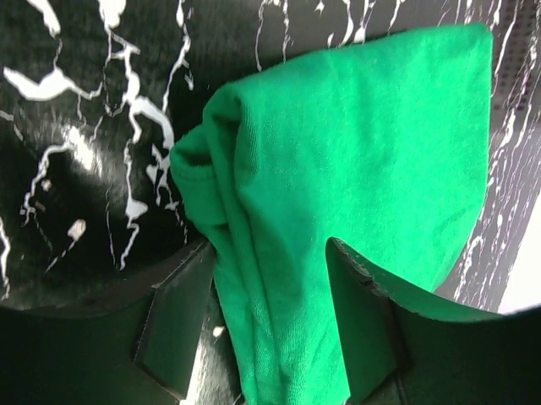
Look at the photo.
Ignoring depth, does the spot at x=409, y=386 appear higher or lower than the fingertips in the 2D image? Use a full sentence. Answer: The spot at x=409, y=386 is lower in the 2D image.
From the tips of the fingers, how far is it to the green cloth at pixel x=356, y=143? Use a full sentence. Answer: The green cloth at pixel x=356, y=143 lies roughly 6.6 centimetres from the fingertips.
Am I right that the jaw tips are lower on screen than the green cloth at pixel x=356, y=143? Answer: Yes.
